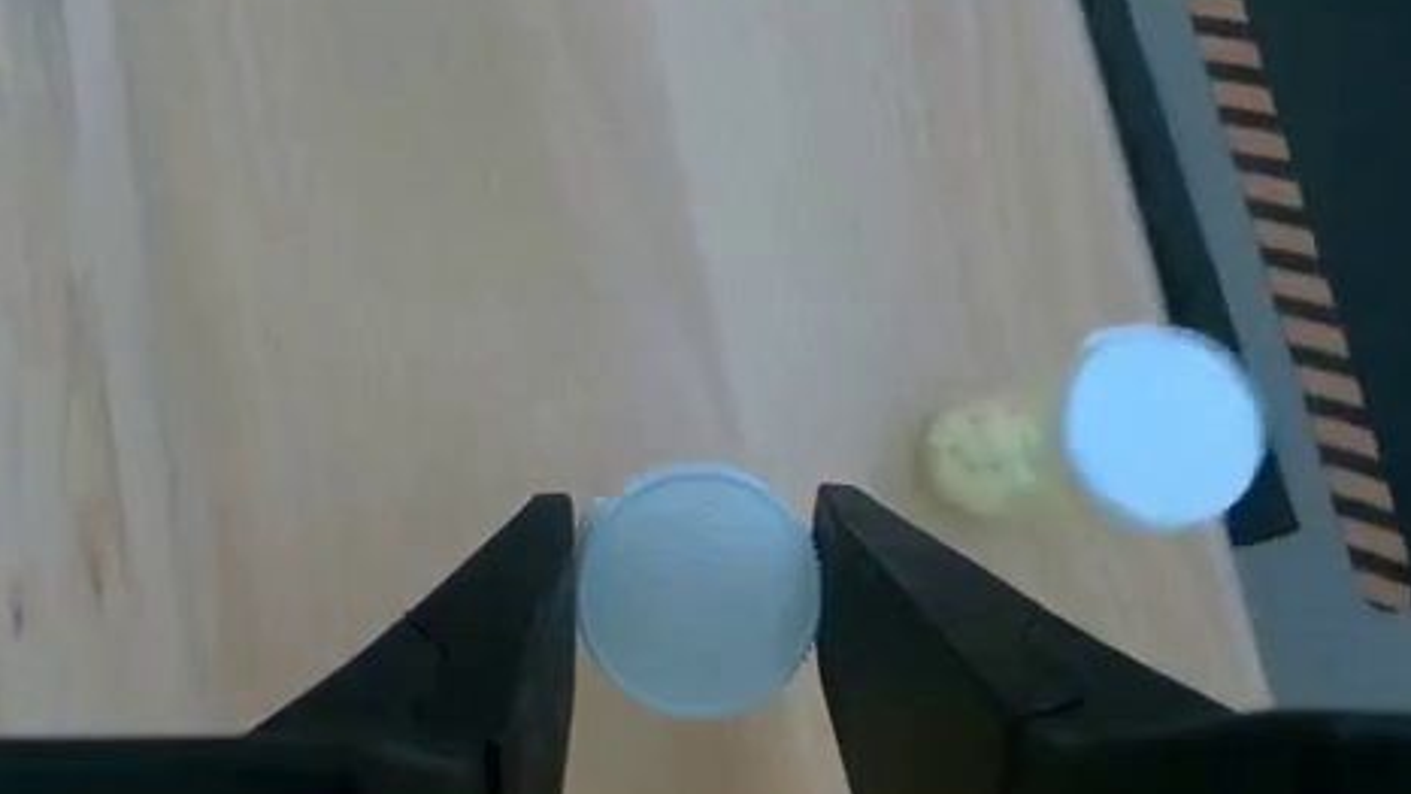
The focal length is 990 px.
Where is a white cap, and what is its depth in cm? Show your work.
Pixel: (700, 559)
Endpoints: (699, 468), (699, 716)
Size in pixels = 716 - 468 = 248 px
Real size ≈ 2.6 cm
Depth = focal length × real size / size in pixels = 990 × 2.6 / 248 = 10.4 cm
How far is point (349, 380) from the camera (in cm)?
18.7
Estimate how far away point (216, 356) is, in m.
0.187
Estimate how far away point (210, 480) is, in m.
0.183
